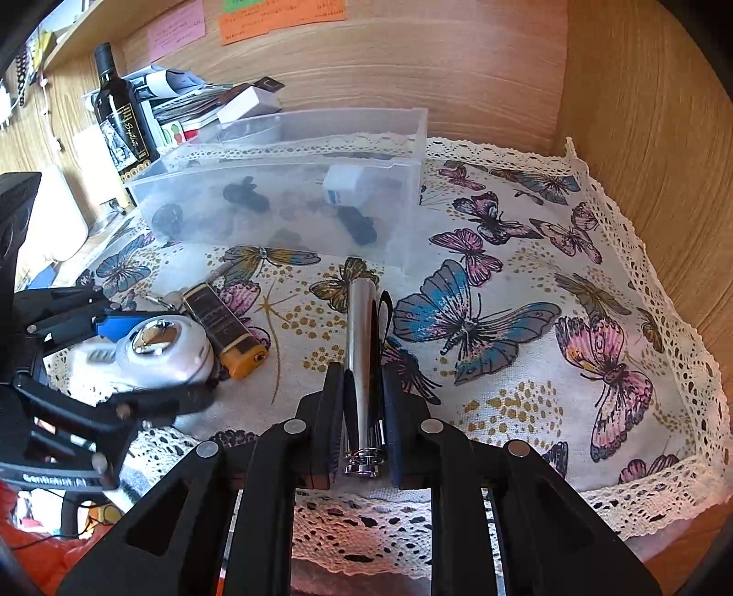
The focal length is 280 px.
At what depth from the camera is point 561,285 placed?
14.5cm

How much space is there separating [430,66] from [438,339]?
375 mm

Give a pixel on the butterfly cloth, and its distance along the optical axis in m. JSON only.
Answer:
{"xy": [550, 367], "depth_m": 0.112}

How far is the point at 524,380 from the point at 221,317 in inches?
6.32

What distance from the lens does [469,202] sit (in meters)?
0.234

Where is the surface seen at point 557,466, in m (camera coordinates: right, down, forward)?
(0.089, 0.073, 0.088)

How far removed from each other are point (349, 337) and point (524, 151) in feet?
1.354

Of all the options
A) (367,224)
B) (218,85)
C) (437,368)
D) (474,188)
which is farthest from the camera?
(218,85)

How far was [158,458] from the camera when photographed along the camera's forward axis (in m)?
0.103

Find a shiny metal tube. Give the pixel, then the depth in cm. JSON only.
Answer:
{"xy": [362, 349], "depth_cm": 12.4}

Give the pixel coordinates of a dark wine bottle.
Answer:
(122, 119)

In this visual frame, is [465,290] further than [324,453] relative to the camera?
Yes

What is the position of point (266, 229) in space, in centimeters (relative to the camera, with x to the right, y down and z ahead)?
(-6.6, -5.3, 18.9)

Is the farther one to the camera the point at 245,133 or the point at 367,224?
the point at 245,133

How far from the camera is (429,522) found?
0.083 meters

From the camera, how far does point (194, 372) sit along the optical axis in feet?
0.376

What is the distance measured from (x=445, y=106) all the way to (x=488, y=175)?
0.493 ft

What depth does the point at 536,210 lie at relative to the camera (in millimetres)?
228

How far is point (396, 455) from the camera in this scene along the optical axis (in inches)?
2.80

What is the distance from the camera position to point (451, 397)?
0.115m
